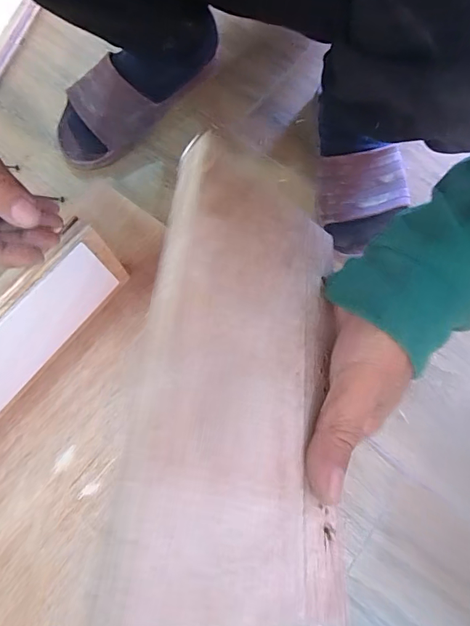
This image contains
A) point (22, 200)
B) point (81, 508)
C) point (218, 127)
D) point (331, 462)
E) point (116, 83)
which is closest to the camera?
point (331, 462)

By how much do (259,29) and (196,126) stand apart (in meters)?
0.189

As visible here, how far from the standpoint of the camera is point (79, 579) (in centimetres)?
36.9

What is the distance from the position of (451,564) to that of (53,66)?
0.733 metres

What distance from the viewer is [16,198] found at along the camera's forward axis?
244 mm

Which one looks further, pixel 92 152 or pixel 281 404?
pixel 92 152

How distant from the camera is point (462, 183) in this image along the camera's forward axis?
24.2 cm

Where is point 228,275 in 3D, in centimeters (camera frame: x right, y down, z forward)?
(-0.3, -1.9, 20.3)

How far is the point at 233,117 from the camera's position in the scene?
0.524 m

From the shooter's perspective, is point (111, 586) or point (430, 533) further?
point (430, 533)

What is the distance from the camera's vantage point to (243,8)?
0.372 metres

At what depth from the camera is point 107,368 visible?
0.421m

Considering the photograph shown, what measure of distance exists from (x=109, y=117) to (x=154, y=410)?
41.9cm

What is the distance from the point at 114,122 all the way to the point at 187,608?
47.1cm

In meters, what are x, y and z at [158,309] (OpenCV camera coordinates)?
(-0.034, -0.002, 0.183)

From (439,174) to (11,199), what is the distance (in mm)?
467

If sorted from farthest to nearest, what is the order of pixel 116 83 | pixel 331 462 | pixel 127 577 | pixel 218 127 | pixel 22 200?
1. pixel 218 127
2. pixel 116 83
3. pixel 22 200
4. pixel 331 462
5. pixel 127 577

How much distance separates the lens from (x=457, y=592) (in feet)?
1.247

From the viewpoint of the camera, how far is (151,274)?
0.436 metres

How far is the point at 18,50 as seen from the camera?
547mm

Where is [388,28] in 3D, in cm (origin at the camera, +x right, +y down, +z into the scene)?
(6.4, -11.9, 16.4)

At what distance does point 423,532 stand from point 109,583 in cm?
36.0

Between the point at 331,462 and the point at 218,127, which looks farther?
the point at 218,127
